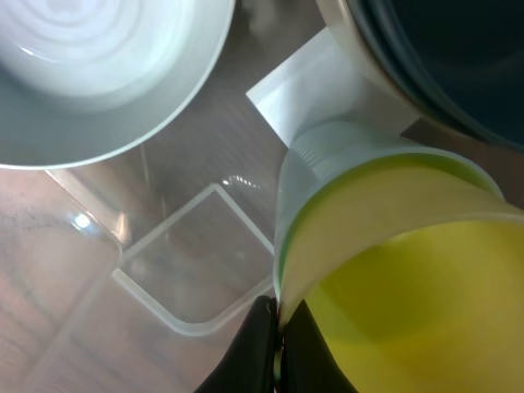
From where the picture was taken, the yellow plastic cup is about 13.5 centimeters away.
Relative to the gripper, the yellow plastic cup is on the right.
